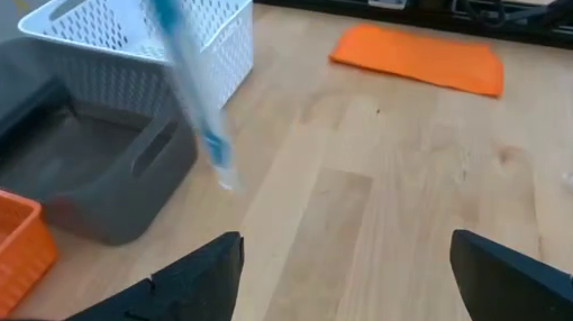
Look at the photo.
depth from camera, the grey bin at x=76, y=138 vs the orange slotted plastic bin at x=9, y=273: farther
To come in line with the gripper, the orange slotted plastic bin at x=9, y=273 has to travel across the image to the right.
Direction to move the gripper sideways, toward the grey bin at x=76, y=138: left.
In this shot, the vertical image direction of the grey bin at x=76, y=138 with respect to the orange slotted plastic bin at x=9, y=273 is up.
